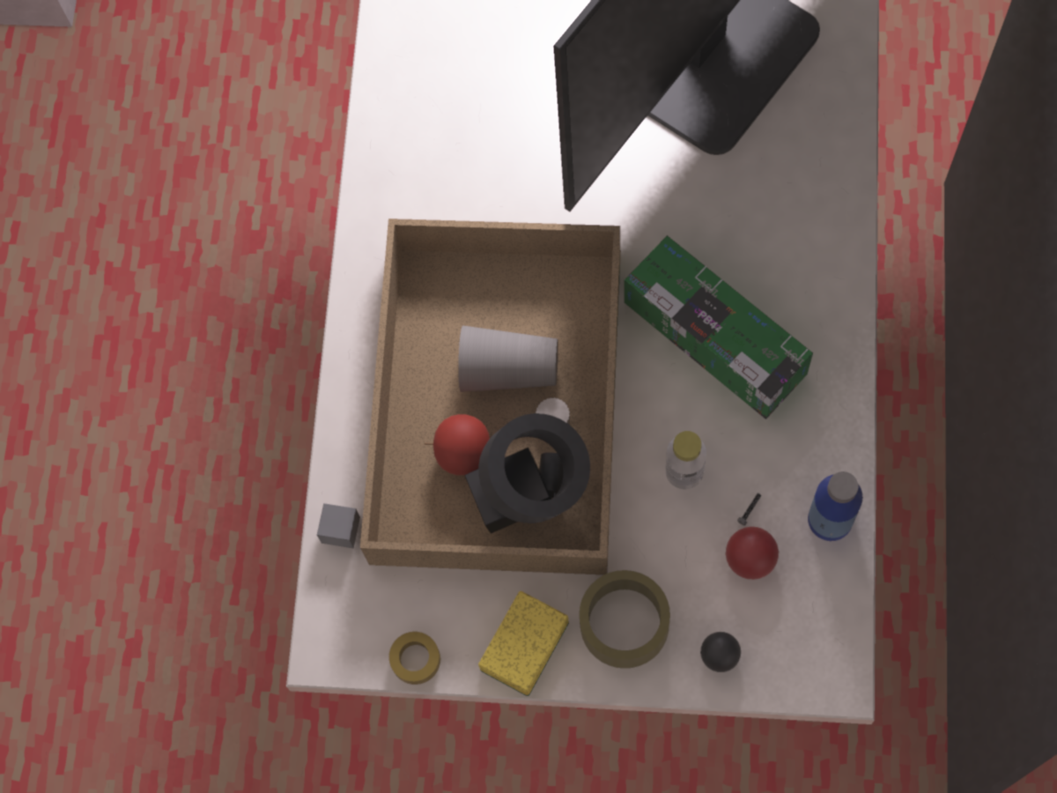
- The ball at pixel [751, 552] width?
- approximately 0.05 m
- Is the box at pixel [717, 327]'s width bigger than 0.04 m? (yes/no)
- yes
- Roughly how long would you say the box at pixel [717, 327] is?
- approximately 0.22 m
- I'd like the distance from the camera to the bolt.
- approximately 2.06 m
